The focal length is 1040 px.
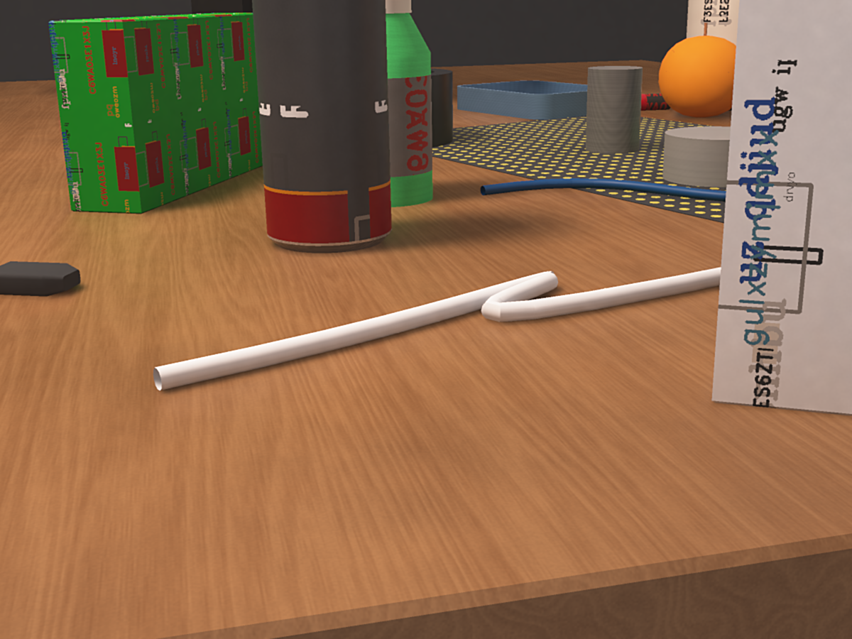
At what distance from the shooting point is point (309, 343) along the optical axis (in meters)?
0.300

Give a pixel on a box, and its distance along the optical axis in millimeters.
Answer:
[155, 106], 515 millimeters

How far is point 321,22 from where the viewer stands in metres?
0.394

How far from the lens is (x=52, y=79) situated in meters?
2.636

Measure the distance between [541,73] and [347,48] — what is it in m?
0.995

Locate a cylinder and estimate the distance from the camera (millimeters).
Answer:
[613,109], 660 millimeters

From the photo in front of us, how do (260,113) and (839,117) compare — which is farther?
(260,113)

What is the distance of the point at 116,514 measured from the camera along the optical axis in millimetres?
212

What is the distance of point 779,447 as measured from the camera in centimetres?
23.7

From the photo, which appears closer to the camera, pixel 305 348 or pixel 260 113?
pixel 305 348

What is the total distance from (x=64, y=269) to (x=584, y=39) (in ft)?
10.186

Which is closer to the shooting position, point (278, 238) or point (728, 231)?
point (728, 231)

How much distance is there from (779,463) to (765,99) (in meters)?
0.083

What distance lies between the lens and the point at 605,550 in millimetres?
195

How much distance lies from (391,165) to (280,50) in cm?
11.8

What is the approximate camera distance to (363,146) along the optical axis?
1.359ft

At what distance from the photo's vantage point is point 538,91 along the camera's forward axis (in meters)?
0.982

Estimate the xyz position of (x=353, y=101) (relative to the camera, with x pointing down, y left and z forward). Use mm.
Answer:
(-85, 28, 407)

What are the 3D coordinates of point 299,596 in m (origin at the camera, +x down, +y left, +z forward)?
(0.048, 0.022, 0.182)
